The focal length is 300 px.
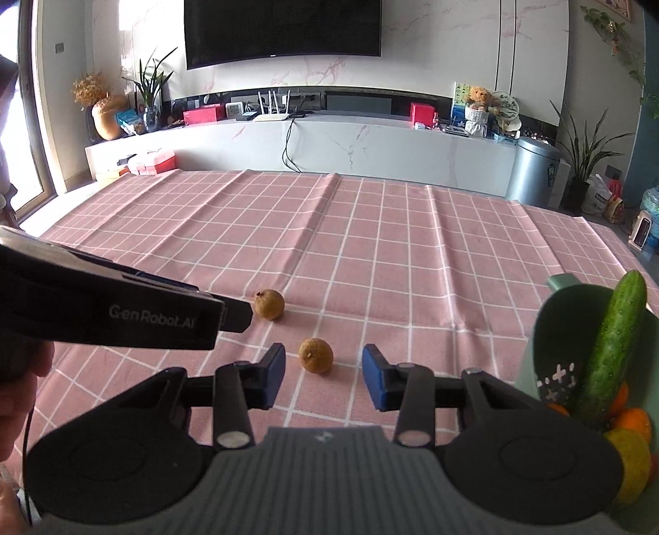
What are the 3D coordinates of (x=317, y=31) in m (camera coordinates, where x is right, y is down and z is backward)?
(-0.038, -1.320, -1.261)

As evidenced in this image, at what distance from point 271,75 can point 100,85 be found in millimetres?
1418

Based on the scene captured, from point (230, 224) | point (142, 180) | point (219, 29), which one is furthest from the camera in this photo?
point (219, 29)

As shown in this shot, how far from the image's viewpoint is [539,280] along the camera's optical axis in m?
0.30

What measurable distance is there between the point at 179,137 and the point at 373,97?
1204 millimetres

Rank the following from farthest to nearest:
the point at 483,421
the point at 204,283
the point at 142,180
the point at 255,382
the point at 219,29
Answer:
the point at 219,29 > the point at 142,180 > the point at 204,283 > the point at 255,382 > the point at 483,421

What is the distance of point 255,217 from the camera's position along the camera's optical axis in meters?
0.41

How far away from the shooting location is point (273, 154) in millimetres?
1612

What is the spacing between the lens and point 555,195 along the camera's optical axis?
1386mm

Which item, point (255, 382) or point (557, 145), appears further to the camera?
point (557, 145)

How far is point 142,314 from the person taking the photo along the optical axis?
0.08 metres

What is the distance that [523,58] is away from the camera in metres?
1.16

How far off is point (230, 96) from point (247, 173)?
1559mm

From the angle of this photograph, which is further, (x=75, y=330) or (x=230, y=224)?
(x=230, y=224)

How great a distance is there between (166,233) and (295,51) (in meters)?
1.53

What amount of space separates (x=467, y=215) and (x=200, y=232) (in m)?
0.38

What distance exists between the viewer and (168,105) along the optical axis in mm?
1751

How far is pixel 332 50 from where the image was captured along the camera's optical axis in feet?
4.33

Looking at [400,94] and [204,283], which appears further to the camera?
[400,94]

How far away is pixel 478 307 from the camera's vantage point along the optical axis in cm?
26.8

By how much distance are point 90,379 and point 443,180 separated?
168.9cm

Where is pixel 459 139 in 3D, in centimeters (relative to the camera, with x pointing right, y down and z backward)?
(69.5, -71.6, -137.5)

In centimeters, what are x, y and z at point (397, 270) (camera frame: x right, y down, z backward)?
(7.4, -0.7, -31.3)
